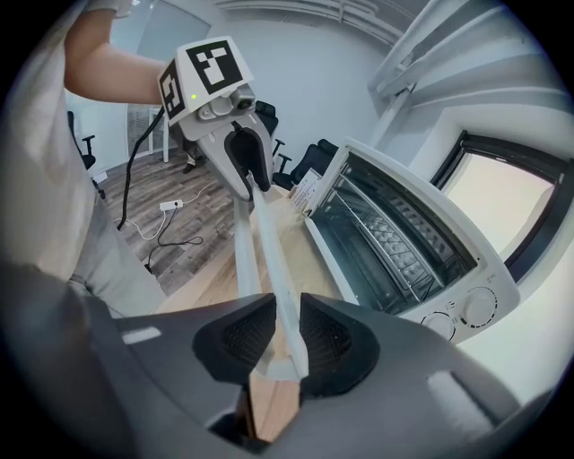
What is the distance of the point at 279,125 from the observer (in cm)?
171.9

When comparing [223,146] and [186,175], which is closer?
[223,146]

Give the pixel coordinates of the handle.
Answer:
(278, 257)

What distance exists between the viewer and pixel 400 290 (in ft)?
1.058

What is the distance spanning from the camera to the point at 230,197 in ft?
5.025

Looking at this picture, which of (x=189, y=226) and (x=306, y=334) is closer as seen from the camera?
(x=306, y=334)

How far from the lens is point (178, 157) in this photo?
1684 millimetres

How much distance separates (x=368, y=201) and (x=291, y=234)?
0.674ft

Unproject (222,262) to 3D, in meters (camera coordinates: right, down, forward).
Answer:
(-0.122, 0.063, 0.230)

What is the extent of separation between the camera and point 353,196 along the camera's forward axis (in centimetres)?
38.7

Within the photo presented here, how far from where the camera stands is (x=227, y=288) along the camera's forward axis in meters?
0.201

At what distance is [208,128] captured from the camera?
115 millimetres

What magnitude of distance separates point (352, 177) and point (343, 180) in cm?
2.5

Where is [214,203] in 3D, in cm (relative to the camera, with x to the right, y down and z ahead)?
(-81.2, -26.2, 134.9)

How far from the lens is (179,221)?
1.014 m

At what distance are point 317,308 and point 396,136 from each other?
6.478 feet

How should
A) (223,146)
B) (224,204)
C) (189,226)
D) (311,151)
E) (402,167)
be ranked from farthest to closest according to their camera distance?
(311,151)
(224,204)
(189,226)
(402,167)
(223,146)
